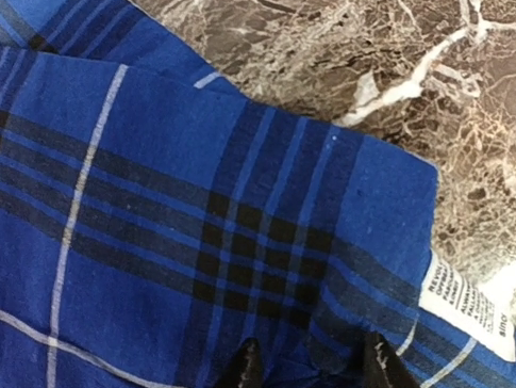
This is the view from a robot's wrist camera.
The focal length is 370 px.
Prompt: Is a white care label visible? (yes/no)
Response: Yes.

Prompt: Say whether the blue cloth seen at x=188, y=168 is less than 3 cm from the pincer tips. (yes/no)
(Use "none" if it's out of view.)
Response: No.

